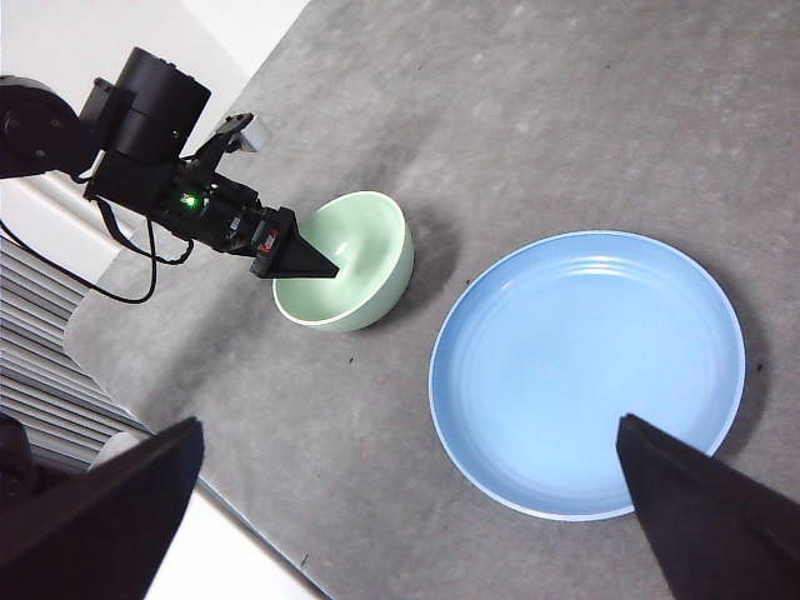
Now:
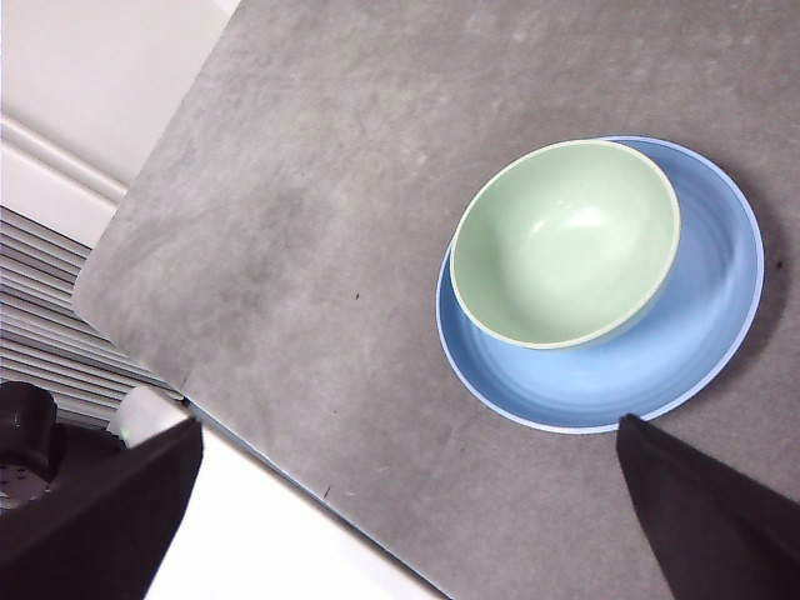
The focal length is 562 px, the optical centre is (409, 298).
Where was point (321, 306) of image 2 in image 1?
[314, 367]
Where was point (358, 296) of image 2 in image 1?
[351, 360]
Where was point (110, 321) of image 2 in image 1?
[100, 363]
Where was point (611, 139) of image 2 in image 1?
[607, 233]
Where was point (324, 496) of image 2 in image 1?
[301, 564]
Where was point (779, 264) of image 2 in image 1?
[759, 366]
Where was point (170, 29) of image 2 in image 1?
hidden
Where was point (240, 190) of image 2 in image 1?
hidden
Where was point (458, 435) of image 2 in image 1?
[441, 511]
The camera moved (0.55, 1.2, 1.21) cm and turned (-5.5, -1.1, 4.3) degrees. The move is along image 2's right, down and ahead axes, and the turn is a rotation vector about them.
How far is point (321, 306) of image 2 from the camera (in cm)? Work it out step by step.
In image 1: (314, 367)
Lens distortion: small
With the camera's turn undone = (314, 367) rotated by (5.5, 1.1, -4.3) degrees = (329, 319)
Shift in y = 319 − 306 = 13 px
Pixels from centre = 319 − 298 = 21 px
Depth = (focal length × move down − pixels from centre × move ahead) ÷ shift = (562 × 1.2 − 21 × 1.21) ÷ 13 = (674.4 − 25.41) ÷ 13 = 648.99 ÷ 13 = 49.9 cm
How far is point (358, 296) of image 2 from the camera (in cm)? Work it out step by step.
In image 1: (351, 360)
Lens distortion: small
With the camera's turn undone = (351, 360) rotated by (5.5, 1.1, -4.3) degrees = (365, 310)
Shift in y = 310 − 296 = 14 px
Pixels from centre = 310 − 298 = 12 px
Depth = (focal length × move down − pixels from centre × move ahead) ÷ shift = (562 × 1.2 − 12 × 1.21) ÷ 14 = (674.4 − 14.52) ÷ 14 = 659.88 ÷ 14 = 47.1 cm
